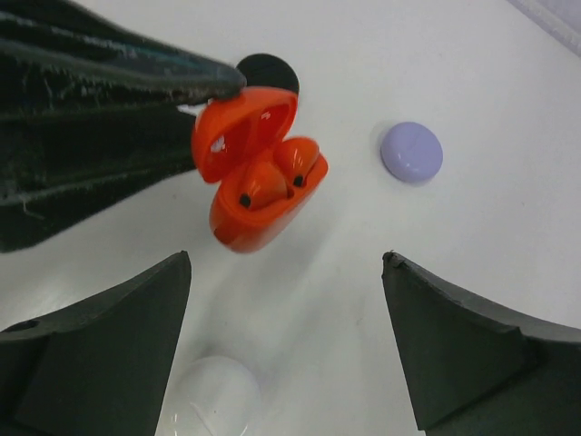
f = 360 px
1. If the lilac disc at pixel (412, 154) were knocked directly away from the black disc at pixel (265, 70), would it slide toward the left or right edge of the picture?
Right.
2. Assuming the small red earbud at pixel (295, 156) and the black disc at pixel (265, 70) were identical in real size, which would cover more pixels, the black disc at pixel (265, 70) or the small red earbud at pixel (295, 156)?
The small red earbud.
3. Which side of the lilac disc at pixel (412, 154) is the small red earbud at pixel (295, 156) on, right or left?
Left.
4. If a portrait-mode effect kept the foreground crisp and blurred the background, which of the black disc at pixel (265, 70) or the small red earbud at pixel (295, 156) would end up sharper?
The small red earbud.
